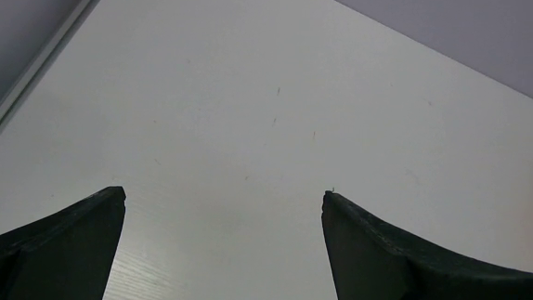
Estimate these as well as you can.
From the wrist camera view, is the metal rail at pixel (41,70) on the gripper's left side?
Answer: yes
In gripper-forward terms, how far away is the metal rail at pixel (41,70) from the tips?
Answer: about 29.6 cm
